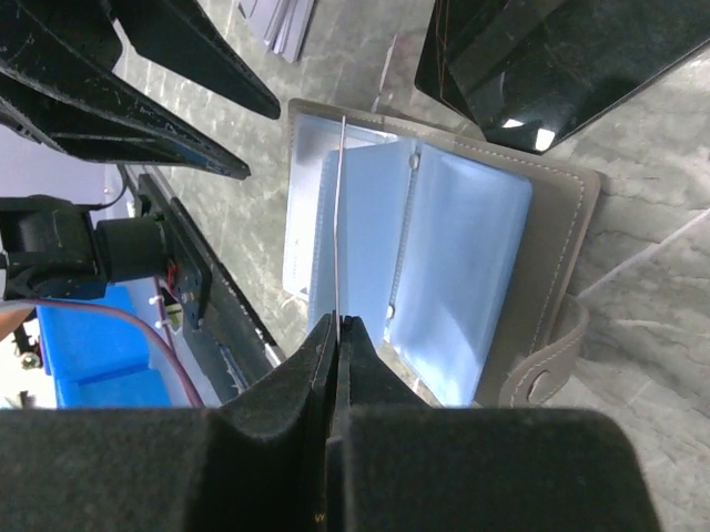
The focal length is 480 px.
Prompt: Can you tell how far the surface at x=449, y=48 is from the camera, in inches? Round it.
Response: 7 inches, roughly.

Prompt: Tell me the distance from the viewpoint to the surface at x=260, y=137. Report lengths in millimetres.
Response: The surface at x=260, y=137 sits about 323 millimetres away.

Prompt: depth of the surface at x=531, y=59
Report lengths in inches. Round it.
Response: 6 inches from the camera.

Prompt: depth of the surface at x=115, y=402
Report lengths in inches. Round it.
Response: 23 inches or so.

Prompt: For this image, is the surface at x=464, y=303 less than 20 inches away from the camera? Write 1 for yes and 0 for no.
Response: 1

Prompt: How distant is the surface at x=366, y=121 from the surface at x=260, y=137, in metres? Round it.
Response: Just about 0.13 metres.

